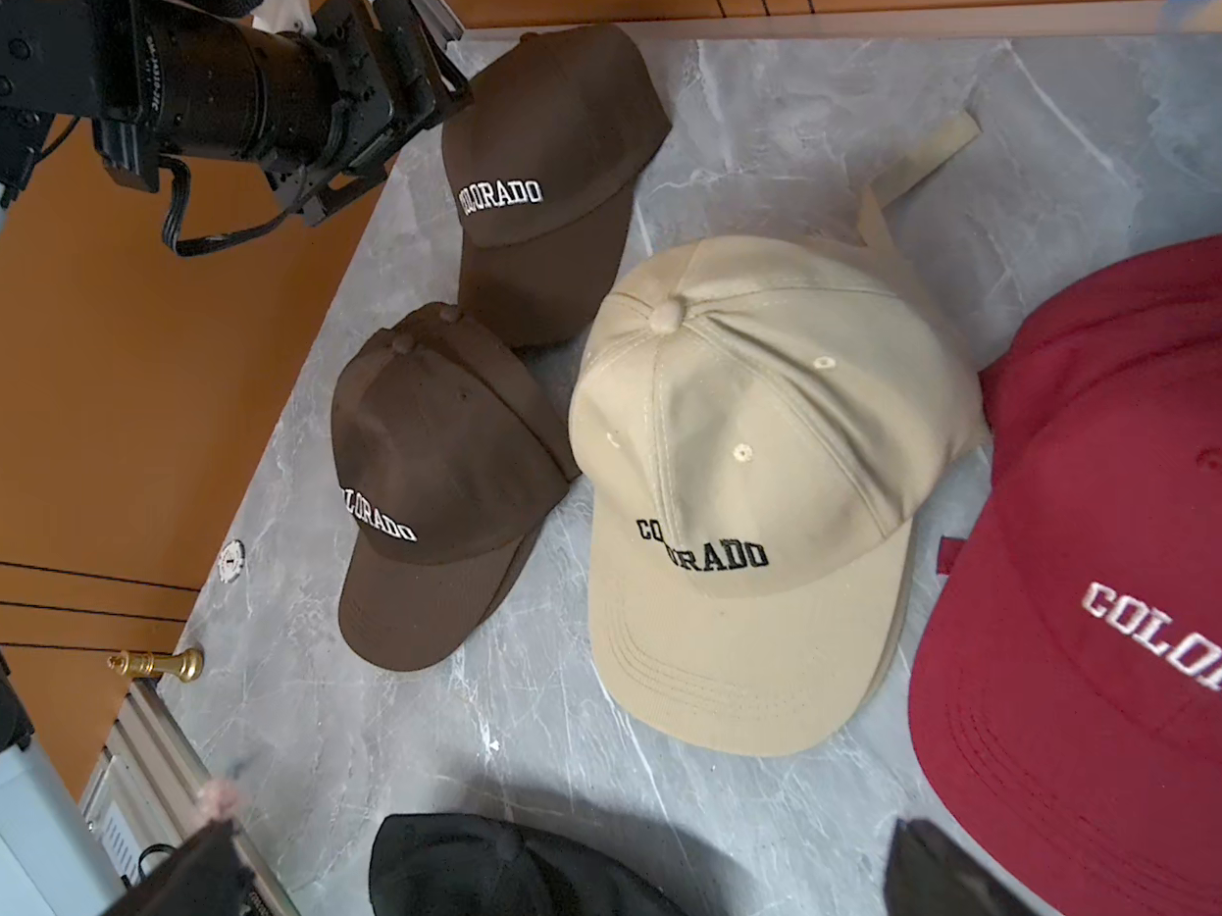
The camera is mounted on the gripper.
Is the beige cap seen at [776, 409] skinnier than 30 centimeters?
yes

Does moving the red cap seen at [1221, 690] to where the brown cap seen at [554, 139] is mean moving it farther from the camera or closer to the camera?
farther

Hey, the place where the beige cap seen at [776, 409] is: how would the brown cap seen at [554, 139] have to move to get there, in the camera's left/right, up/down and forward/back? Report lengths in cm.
right by 10 centimeters, down by 19 centimeters, back by 17 centimeters

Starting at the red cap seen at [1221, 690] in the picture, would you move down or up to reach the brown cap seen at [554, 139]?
up

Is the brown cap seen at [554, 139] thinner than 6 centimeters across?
no

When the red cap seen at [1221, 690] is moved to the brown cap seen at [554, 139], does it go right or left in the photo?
left

